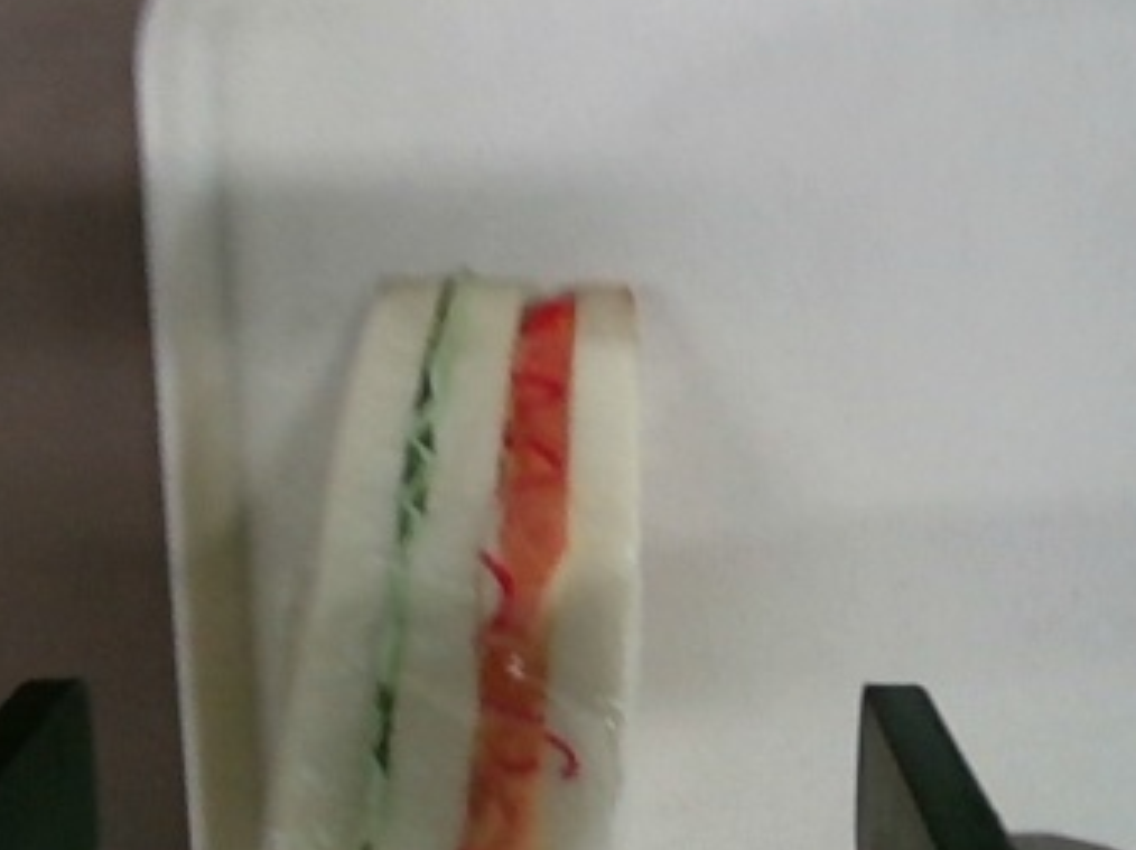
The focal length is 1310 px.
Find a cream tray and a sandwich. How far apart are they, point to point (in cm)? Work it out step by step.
Cream tray: pixel (1114, 307), depth ≈ 25.0 cm
Sandwich: pixel (458, 676), depth ≈ 19.0 cm
Gap in the image plane ≈ 13.2 cm
Depth gap = 25.0 − 19.0 = 6.0 cm
Straight-line distance = √(gap in the image plane² + depth gap²) = √(13.2² + 6.0²) = 14.5 cm
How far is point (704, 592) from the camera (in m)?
0.26
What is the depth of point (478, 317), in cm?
23.5
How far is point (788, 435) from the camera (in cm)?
25.3
